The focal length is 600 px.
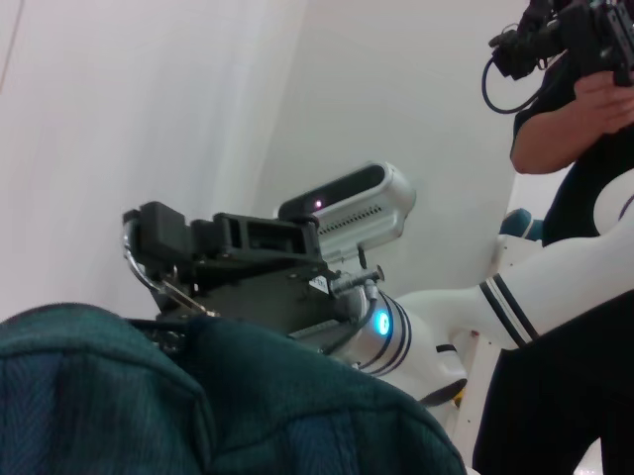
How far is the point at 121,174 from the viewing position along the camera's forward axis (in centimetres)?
79.3

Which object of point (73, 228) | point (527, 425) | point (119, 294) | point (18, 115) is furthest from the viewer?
point (527, 425)

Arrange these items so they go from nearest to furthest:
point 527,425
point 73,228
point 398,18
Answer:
point 73,228 < point 527,425 < point 398,18

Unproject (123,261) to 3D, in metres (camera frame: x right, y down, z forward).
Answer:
(-0.270, 0.031, 0.874)

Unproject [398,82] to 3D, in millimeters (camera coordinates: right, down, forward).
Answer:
(205, -369, 1413)

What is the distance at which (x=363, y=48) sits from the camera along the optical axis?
1.408 metres

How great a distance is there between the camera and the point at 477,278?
144.3 cm

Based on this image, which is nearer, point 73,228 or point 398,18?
point 73,228

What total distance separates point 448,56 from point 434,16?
98 millimetres

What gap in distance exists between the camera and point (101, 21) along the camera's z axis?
25.50 inches

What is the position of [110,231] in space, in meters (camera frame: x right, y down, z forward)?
(-0.267, -0.013, 0.809)

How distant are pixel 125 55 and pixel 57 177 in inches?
6.67

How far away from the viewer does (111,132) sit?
73.6 centimetres

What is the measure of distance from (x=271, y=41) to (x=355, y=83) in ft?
0.856

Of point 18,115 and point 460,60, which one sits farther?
point 460,60

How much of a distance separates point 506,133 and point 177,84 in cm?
85.1

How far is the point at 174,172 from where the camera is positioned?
95.4 centimetres

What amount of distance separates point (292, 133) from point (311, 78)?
5.24 inches

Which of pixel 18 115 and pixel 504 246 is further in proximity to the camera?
pixel 504 246

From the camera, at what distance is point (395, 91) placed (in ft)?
4.641

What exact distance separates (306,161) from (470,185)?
1.280 ft

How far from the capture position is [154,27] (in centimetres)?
76.0

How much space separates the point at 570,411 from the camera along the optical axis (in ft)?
3.470
